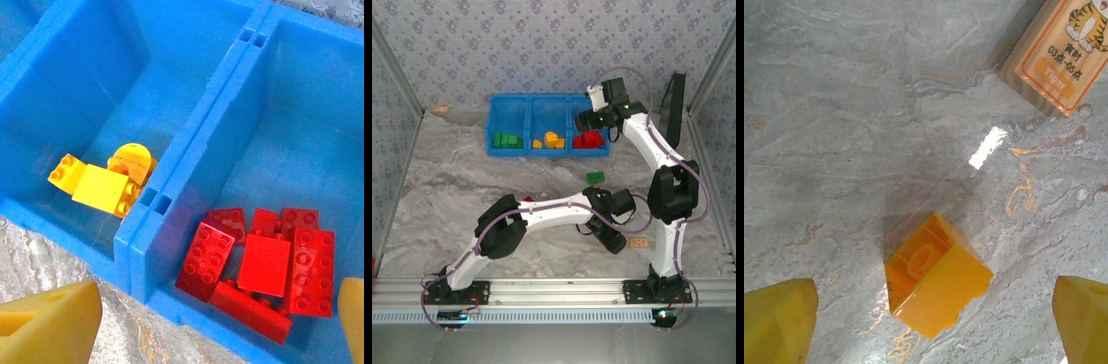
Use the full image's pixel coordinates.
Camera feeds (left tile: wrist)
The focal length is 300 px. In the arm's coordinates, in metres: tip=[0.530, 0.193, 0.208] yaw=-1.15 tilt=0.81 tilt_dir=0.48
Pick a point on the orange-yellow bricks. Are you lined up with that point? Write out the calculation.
Orange-yellow bricks: at (107, 181)
Spot straight below the gripper: (233, 295)
Error right in the picture ≈ -0.096 m
Error up in the picture ≈ 0.087 m
Picture right, in the arm's axes = (cos(yaw), sin(yaw)) = (cos(-1.15), sin(-1.15)) = (0.408, -0.913)
Picture up, in the arm's axes = (-sin(yaw), cos(yaw)) = (0.913, 0.408)
Move = error right * picture right + error up * picture up = -0.096 * (0.408, -0.913) + 0.087 * (0.913, 0.408) = (0.040, 0.123) m
New position = tip + move = (0.530, 0.193) + (0.040, 0.123) = (0.570, 0.316) m
Length of the move = sqrt(0.040^2 + 0.123^2) = 0.129 m
Lined up (within 0.02 m)? 0.129 >= 0.02, so no
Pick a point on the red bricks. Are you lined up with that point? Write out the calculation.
Red bricks: at (266, 261)
Spot straight below the gripper: (233, 295)
Error right in the picture ≈ 0.025 m
Error up in the picture ≈ 0.022 m
Picture right, in the arm's axes = (cos(yaw), sin(yaw)) = (cos(-1.15), sin(-1.15)) = (0.408, -0.913)
Picture up, in the arm's axes = (-sin(yaw), cos(yaw)) = (0.913, 0.408)
Move = error right * picture right + error up * picture up = 0.025 * (0.408, -0.913) + 0.022 * (0.913, 0.408) = (0.030, -0.014) m
New position = tip + move = (0.530, 0.193) + (0.030, -0.014) = (0.560, 0.179) m
Length of the move = sqrt(0.030^2 + (-0.014)^2) = 0.033 m
Lined up (within 0.02 m)? 0.033 >= 0.02, so no
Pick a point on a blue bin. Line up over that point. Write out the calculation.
Blue bin: at (201, 143)
Spot straight below the gripper: (233, 295)
Error right in the picture ≈ -0.015 m
Error up in the picture ≈ 0.091 m
Picture right, in the arm's axes = (cos(yaw), sin(yaw)) = (cos(-1.15), sin(-1.15)) = (0.408, -0.913)
Picture up, in the arm's axes = (-sin(yaw), cos(yaw)) = (0.913, 0.408)
Move = error right * picture right + error up * picture up = -0.015 * (0.408, -0.913) + 0.091 * (0.913, 0.408) = (0.077, 0.051) m
New position = tip + move = (0.530, 0.193) + (0.077, 0.051) = (0.607, 0.244) m
Length of the move = sqrt(0.077^2 + 0.051^2) = 0.092 m
Already lined up (within 0.02 m)? 0.092 >= 0.02, so no
